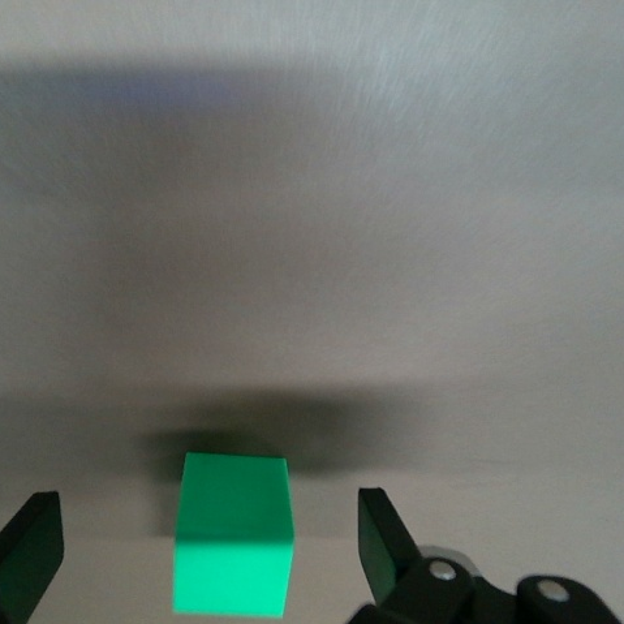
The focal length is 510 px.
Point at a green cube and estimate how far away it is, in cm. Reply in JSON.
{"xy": [233, 537], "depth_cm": 14.2}
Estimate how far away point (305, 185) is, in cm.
14.0
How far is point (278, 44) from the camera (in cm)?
12.6
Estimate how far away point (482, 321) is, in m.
0.16
